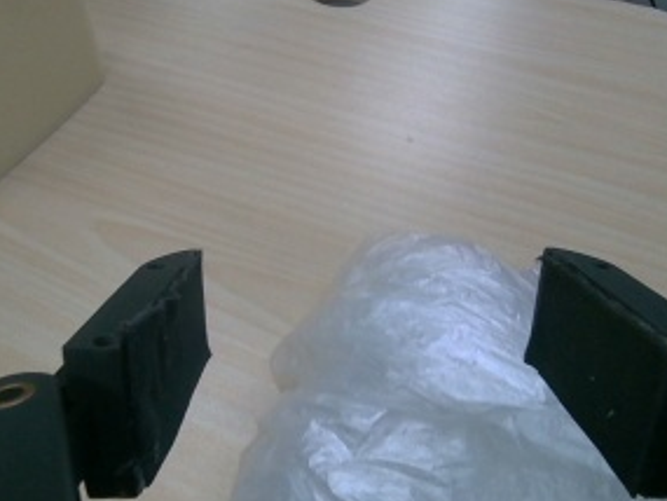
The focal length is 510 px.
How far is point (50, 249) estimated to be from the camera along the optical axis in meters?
0.219

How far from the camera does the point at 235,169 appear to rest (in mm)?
256

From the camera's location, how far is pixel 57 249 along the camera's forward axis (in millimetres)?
220

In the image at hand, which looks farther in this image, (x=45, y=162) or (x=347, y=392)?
(x=45, y=162)

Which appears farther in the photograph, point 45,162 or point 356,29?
point 356,29

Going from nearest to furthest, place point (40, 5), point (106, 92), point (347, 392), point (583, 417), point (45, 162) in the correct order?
point (583, 417)
point (347, 392)
point (40, 5)
point (45, 162)
point (106, 92)

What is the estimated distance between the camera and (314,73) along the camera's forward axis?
12.26 inches

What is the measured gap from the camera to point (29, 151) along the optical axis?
252 millimetres

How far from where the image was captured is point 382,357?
158mm

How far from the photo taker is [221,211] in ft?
0.783

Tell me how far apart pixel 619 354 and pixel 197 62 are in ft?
0.981

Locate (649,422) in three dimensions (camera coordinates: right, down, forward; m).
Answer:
(0.043, 0.023, 0.070)

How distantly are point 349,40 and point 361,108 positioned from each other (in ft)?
0.244

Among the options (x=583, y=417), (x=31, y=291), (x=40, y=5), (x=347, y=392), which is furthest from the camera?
(x=40, y=5)

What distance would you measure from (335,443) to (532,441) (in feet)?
0.185

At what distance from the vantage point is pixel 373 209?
0.806ft

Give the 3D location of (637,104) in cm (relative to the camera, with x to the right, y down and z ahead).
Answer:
(18.6, -9.0, 31.2)

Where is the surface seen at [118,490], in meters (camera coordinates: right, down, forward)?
(-0.030, 0.034, 0.071)

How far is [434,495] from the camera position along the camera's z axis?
0.141 meters

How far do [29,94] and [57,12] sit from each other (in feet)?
0.138

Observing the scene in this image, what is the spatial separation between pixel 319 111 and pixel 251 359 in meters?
0.155

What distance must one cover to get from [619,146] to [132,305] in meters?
0.292

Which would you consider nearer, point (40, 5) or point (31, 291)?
point (31, 291)
